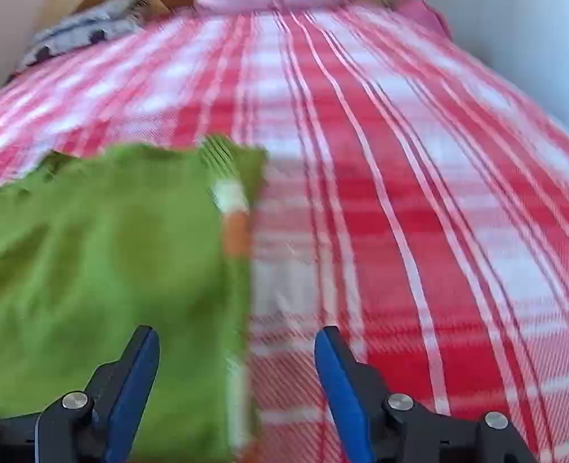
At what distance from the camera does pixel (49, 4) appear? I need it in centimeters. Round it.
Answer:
121
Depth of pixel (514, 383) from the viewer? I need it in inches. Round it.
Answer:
6
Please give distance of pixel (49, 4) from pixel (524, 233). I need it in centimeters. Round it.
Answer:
208
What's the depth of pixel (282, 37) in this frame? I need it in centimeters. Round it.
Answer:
69
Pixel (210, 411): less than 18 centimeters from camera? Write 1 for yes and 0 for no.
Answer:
1
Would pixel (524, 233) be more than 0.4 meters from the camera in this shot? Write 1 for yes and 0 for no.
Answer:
0
